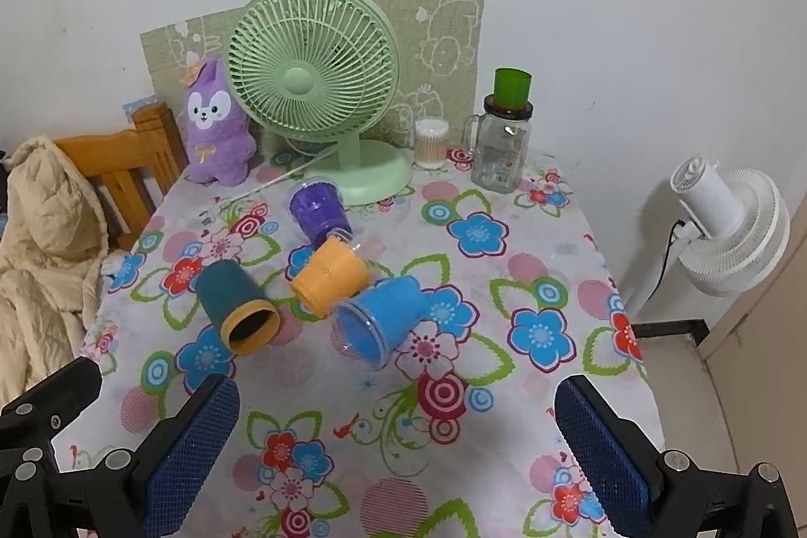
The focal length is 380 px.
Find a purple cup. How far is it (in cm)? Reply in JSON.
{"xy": [320, 212], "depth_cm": 47.1}
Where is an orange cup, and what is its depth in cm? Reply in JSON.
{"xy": [330, 276], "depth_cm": 39.7}
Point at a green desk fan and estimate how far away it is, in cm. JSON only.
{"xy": [316, 81], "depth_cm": 38.4}
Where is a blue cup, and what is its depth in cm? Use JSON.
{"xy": [384, 317], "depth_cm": 35.2}
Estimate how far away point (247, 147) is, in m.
0.593
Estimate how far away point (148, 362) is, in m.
0.379
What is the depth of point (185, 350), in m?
0.395
